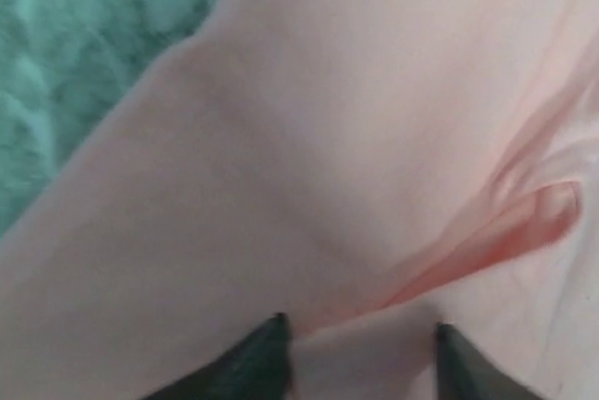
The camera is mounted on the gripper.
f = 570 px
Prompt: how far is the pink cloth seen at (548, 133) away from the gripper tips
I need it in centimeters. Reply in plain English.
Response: That's about 8.9 cm.

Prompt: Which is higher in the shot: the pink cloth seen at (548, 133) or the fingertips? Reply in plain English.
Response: In the shot, the pink cloth seen at (548, 133) appears higher than the fingertips.

